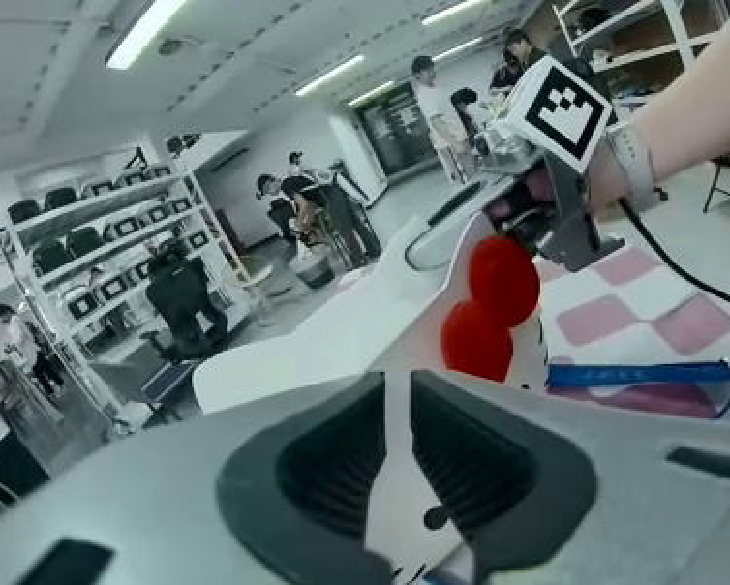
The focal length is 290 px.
Of the red bow at pixel (490,308) and the point at (227,301), which is a longer way from the camera?
[A] the point at (227,301)
[B] the red bow at pixel (490,308)
=> [A]
Work out which of the point at (626,345) and the point at (638,92) is closer to the camera.
[A] the point at (626,345)
[B] the point at (638,92)
=> [A]
What's the depth to the point at (279,72)?
[A] 28297 mm
[B] 7244 mm
[C] 3665 mm
[D] 14317 mm
=> [C]
I'd like the distance from the camera to the point at (610,181).
[A] 186 mm
[B] 361 mm
=> [A]
Checking: how far is the point at (157,76) from my camera right now?
[A] 2329 mm
[B] 4319 mm
[C] 8010 mm
=> [A]
the depth at the point at (486,208)?
[A] 199 mm
[B] 65 mm
[C] 114 mm
[D] 349 mm
=> [A]
